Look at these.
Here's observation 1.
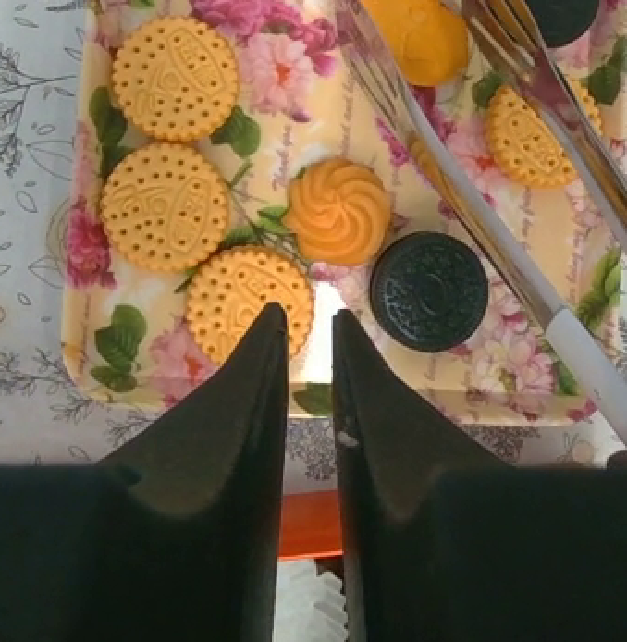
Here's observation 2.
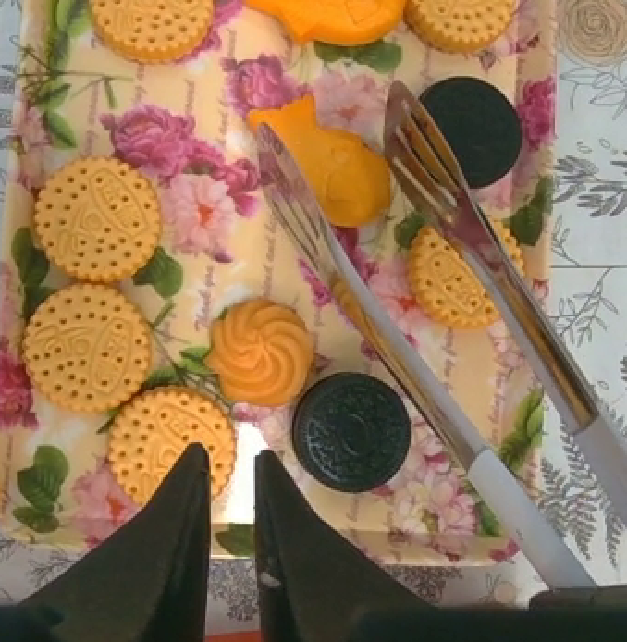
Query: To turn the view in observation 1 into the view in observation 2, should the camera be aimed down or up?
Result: up
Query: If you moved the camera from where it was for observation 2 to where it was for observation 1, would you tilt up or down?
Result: down
